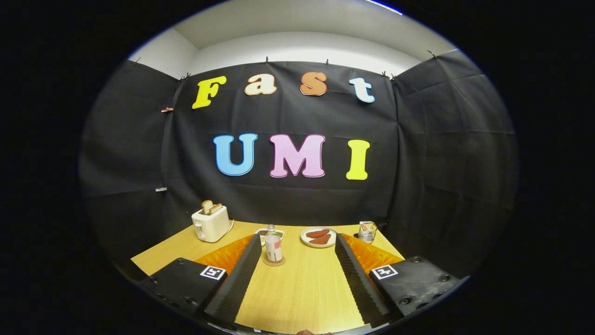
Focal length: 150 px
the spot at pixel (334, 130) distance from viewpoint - 943 millimeters
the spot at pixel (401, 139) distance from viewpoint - 939 millimeters
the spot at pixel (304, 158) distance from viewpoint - 949 millimeters
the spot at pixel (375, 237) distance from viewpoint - 678 millimeters
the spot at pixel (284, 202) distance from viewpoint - 968 millimeters
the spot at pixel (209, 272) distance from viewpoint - 57 millimeters
